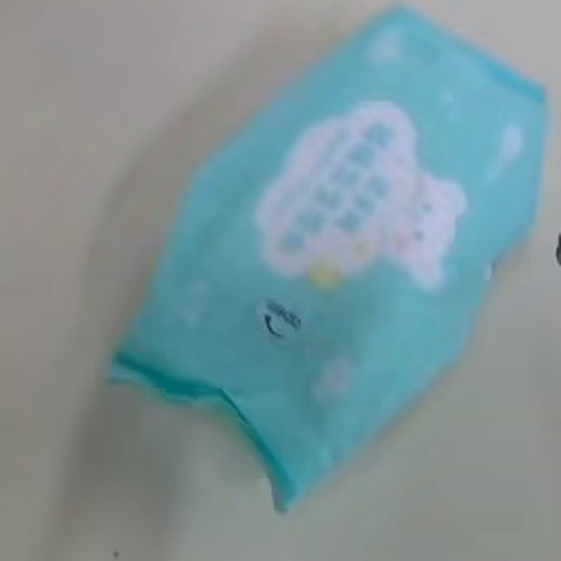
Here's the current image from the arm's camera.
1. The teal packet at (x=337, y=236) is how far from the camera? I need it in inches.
5.8 inches
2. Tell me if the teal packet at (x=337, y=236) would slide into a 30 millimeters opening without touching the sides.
no
